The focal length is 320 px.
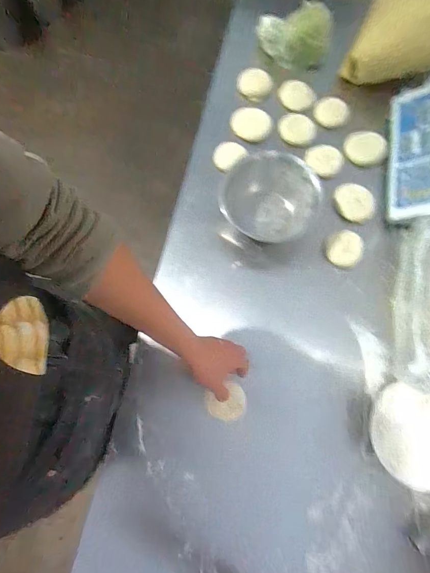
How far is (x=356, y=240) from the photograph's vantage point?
0.696m

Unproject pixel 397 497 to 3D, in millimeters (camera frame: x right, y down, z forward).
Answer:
(335, 386, 571)

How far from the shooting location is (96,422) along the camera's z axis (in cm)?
48.2

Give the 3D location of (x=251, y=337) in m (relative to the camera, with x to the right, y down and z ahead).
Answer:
(0.078, 0.111, 0.679)

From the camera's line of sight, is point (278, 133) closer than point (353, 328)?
No

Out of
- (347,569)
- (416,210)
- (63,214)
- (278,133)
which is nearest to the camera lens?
(63,214)

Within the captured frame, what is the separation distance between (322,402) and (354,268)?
0.293 m

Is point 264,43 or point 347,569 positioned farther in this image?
point 264,43

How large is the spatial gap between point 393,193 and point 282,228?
26.1 cm

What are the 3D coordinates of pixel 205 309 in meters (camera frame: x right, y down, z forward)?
(-0.019, 0.051, 0.680)

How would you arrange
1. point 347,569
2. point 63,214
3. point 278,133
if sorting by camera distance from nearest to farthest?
point 63,214, point 347,569, point 278,133

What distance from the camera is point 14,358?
30.0 cm

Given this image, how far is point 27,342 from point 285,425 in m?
0.533

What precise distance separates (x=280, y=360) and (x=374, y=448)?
226mm

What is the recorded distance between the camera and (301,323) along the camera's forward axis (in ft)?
2.236

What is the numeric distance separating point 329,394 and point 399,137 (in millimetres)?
614

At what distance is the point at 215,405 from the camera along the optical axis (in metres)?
0.606

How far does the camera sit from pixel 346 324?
679 millimetres

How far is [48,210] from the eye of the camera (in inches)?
12.35

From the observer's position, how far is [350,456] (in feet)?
1.970

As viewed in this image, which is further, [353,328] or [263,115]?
[263,115]

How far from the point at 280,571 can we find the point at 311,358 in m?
0.374

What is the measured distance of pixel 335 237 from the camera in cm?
69.8
